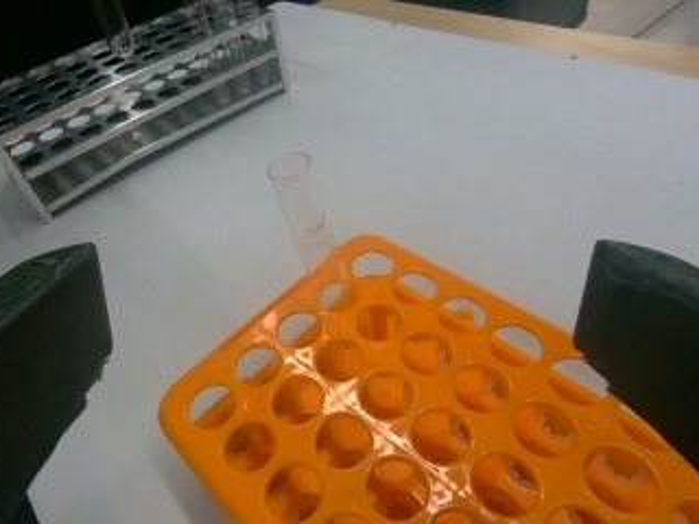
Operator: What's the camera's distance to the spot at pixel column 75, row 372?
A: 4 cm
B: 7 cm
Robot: B
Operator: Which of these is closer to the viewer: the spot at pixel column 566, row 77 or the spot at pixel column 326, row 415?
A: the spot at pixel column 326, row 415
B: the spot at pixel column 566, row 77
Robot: A
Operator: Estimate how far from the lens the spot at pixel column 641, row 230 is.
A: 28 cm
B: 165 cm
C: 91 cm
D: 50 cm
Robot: A
